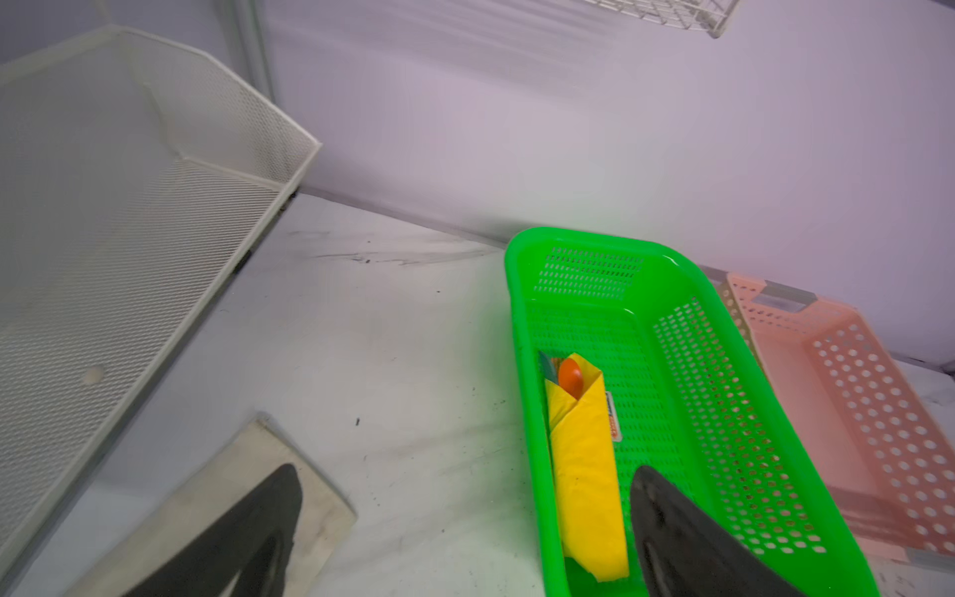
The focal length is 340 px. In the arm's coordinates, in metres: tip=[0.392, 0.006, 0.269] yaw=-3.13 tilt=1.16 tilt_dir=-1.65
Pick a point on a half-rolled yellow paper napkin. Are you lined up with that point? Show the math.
Half-rolled yellow paper napkin: at (582, 444)
Going straight down, the gripper lands at: (407, 557)
Gap right in the image ≈ 0.163 m
Gap up in the image ≈ 0.084 m
Image right, in the arm's axes = (cos(yaw), sin(yaw)) = (cos(-3.13), sin(-3.13)) = (-1.000, -0.012)
Image up, in the arm's axes = (-sin(yaw), cos(yaw)) = (0.012, -1.000)
Move = gap right · image right + gap up · image up = 0.163 · (-1.000, -0.012) + 0.084 · (0.012, -1.000) = (-0.162, -0.086) m
New position = tip + move = (0.392, 0.006) + (-0.162, -0.086) = (0.230, -0.080) m
Length of the move = √((-0.162)² + (-0.086)²) = 0.183 m
Lined up (within 0.02 m)? 0.183 ≥ 0.02, so no
